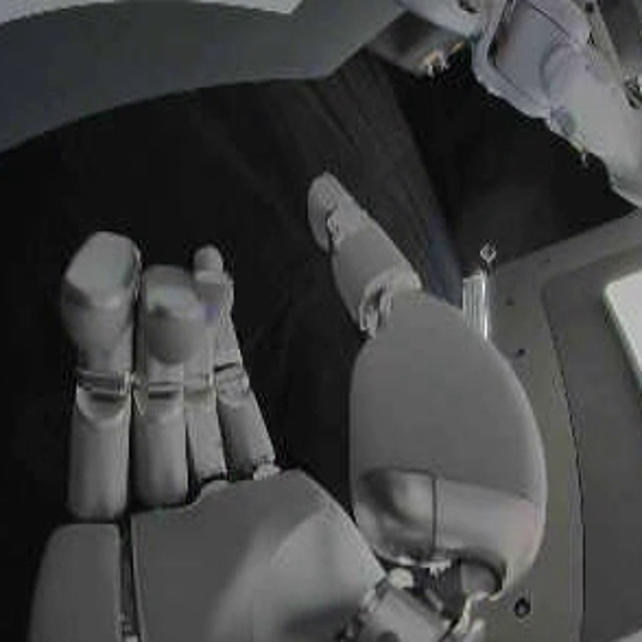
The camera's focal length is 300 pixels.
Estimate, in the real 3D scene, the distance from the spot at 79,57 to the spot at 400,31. 166.3 centimetres.
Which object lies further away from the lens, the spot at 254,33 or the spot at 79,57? The spot at 254,33.
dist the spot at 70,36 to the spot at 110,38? 4.1 centimetres.
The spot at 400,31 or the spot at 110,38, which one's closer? The spot at 110,38.
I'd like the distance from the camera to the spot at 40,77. 13.0 centimetres.
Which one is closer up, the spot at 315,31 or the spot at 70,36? The spot at 70,36.
